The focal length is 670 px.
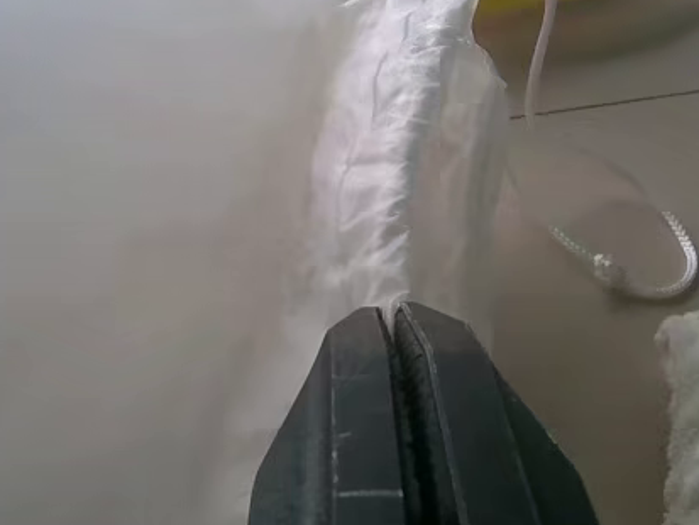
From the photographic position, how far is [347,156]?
13.1 cm

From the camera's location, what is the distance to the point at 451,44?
0.126 m

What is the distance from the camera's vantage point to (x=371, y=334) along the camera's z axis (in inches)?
3.13

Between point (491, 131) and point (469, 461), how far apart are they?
83 millimetres

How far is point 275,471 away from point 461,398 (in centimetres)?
2.0

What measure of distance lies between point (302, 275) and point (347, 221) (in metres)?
0.017

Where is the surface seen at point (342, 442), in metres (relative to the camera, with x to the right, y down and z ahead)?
(-0.001, 0.017, 0.063)

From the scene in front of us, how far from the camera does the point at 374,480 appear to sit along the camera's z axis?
0.194 feet

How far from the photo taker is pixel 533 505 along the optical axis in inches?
2.29

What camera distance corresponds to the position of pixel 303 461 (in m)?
0.063

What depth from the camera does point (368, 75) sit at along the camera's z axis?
0.454ft

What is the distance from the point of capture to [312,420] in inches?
2.65

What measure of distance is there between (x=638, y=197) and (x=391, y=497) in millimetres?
211

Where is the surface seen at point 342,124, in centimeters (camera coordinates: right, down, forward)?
(-0.1, -2.8, 13.9)

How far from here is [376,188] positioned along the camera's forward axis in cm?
11.5

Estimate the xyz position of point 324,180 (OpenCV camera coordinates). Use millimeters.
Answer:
(-5, -17, 138)
